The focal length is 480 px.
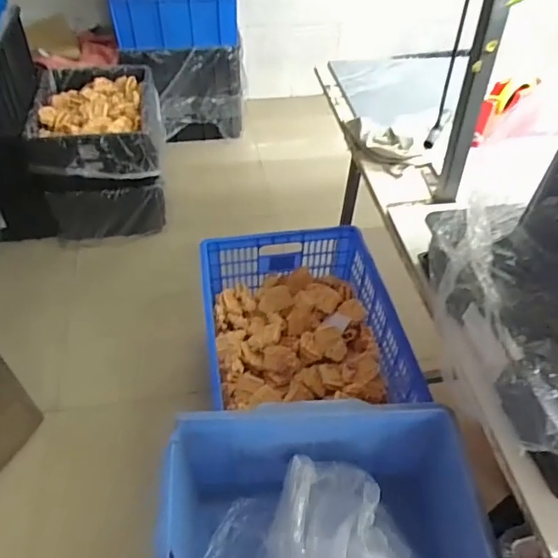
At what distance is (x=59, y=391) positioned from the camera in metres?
1.29

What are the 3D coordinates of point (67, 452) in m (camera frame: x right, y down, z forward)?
(-0.568, 0.465, 1.293)

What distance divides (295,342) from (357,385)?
0.659 feet

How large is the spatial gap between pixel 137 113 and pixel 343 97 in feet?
2.71

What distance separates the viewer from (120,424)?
4.687 feet

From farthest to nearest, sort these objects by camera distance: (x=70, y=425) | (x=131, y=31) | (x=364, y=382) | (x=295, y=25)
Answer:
(x=295, y=25) → (x=131, y=31) → (x=70, y=425) → (x=364, y=382)

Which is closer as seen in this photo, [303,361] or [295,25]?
[303,361]

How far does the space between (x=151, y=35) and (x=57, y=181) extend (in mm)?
740

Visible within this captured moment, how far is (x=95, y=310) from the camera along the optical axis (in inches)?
59.72

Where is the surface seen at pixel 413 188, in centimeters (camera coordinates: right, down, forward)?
(26.1, -17.5, 93.4)

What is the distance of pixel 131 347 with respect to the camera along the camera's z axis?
1.55 m

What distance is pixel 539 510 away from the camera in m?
0.54

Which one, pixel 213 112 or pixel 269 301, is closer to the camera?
pixel 269 301

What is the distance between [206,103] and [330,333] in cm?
132.0

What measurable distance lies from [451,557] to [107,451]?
3.439ft

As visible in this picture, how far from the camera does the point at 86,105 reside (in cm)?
166.3

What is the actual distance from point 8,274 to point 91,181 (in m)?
0.40

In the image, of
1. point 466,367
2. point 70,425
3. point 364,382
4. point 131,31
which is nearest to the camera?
point 466,367

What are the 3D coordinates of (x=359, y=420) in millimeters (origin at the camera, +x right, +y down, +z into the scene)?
(119, 209, 713)

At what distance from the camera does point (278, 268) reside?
1409mm

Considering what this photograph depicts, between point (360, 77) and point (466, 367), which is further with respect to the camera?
point (360, 77)

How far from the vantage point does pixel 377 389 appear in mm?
1169

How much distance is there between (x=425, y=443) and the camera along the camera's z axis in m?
0.70
